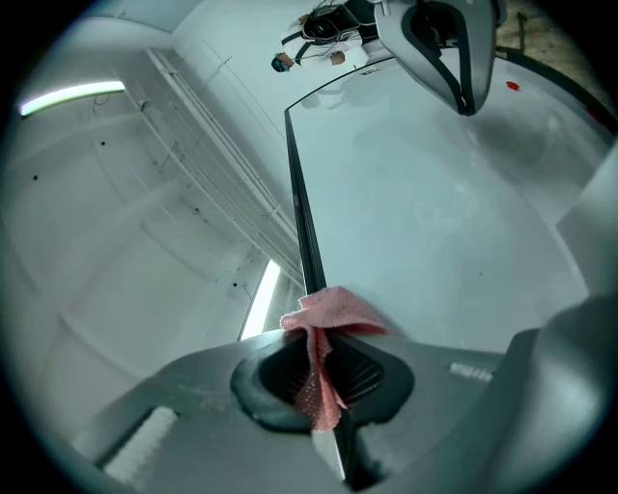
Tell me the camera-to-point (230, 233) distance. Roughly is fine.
220 cm

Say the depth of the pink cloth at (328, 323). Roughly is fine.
9 cm

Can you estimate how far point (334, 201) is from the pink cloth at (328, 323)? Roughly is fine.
12 cm

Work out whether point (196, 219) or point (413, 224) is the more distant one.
point (196, 219)

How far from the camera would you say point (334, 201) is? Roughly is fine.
16 cm

